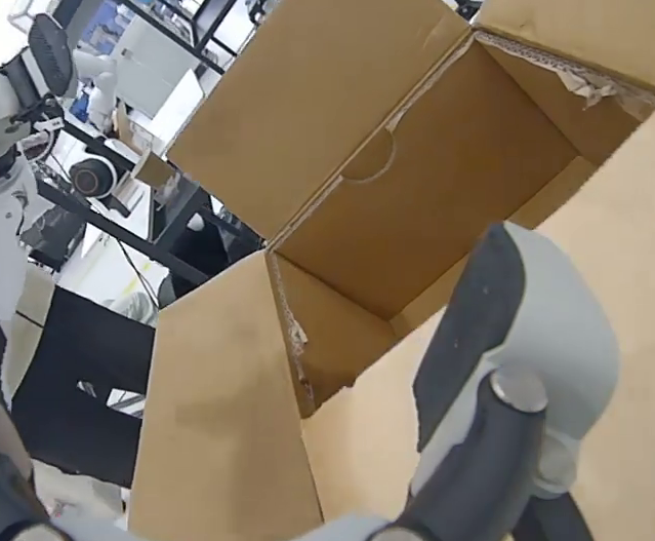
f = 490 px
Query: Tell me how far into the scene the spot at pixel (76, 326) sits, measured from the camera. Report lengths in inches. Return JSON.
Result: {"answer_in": 40.7}
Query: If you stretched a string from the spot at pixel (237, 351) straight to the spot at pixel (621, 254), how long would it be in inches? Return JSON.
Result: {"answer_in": 9.4}
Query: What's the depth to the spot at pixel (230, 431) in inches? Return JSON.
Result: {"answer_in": 12.1}
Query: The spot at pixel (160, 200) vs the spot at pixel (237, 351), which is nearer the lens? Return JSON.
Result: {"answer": "spot at pixel (237, 351)"}
